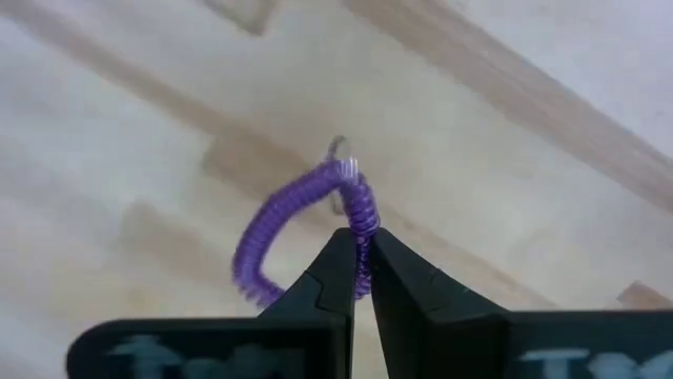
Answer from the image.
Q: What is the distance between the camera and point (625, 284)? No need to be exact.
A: 14 centimeters
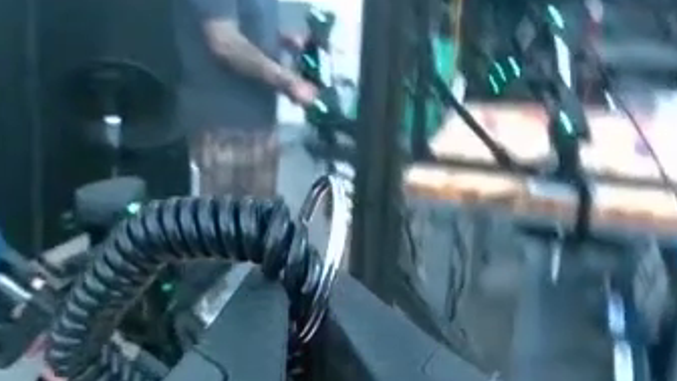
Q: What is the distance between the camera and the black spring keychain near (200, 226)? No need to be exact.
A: 10 centimeters
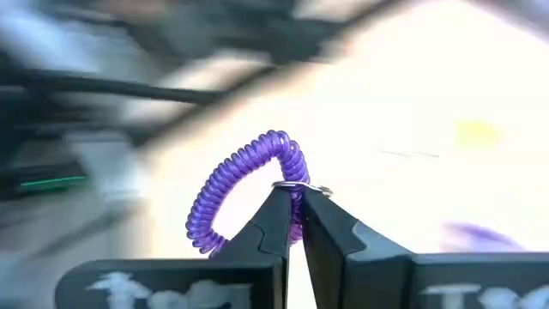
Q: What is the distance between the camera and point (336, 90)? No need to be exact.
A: 53 centimeters
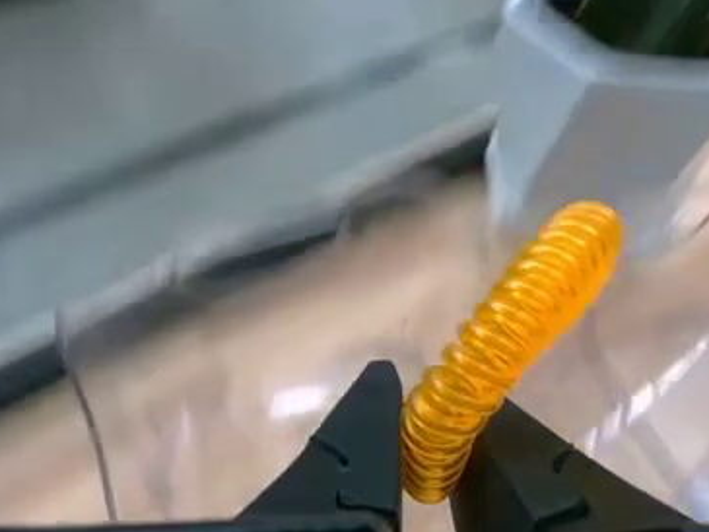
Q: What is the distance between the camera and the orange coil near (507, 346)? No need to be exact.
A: 8 centimeters
